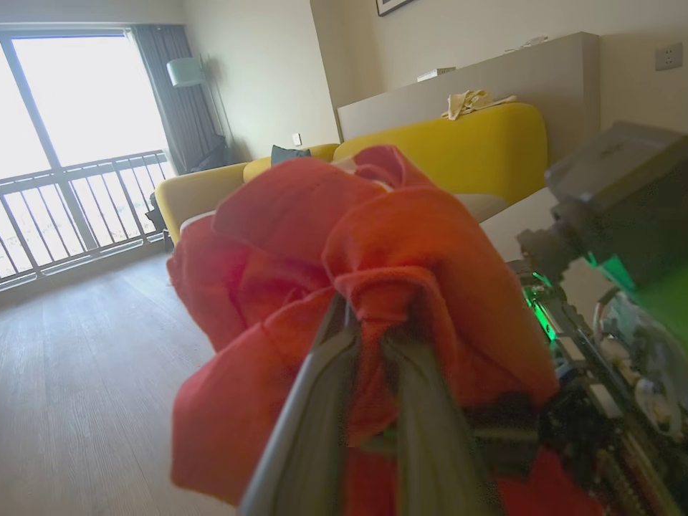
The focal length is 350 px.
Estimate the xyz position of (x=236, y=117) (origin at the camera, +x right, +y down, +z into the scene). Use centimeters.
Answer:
(-96.6, -126.2, 324.5)

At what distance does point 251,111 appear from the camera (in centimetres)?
303.4

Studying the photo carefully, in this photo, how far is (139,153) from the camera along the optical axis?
3344 millimetres

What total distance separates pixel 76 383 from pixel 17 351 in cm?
77.3

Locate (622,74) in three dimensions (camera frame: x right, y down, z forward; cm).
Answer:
(109.9, -73.1, 124.3)

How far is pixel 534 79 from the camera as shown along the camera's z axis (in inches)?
52.16

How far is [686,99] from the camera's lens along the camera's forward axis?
111.7cm

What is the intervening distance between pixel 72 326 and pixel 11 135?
181.2 cm

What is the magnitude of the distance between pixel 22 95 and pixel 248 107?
5.473 ft

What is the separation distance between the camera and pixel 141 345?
162.1 centimetres

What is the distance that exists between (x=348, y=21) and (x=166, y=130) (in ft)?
6.47

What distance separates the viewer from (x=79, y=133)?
10.038ft

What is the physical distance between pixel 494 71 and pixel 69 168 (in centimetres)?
332.5

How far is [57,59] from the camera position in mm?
2890

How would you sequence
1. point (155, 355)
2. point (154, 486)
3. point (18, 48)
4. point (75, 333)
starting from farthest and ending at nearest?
1. point (18, 48)
2. point (75, 333)
3. point (155, 355)
4. point (154, 486)

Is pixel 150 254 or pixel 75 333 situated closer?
pixel 75 333

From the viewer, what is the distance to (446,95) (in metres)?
1.66

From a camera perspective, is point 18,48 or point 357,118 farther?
point 18,48

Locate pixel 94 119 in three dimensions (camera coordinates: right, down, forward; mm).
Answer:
(-2102, -1176, 3108)

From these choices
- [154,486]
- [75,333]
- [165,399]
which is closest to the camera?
[154,486]

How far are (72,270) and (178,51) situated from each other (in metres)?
2.12

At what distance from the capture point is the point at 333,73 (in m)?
2.29

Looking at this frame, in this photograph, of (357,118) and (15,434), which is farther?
(357,118)
